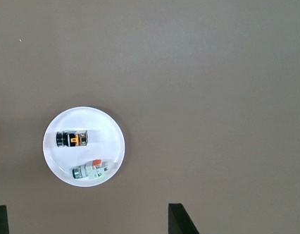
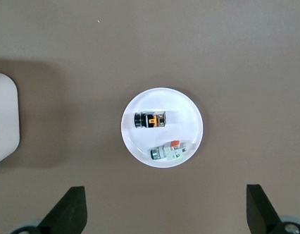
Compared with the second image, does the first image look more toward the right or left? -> right
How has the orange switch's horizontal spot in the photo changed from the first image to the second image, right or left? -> right
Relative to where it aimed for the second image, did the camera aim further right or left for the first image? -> right
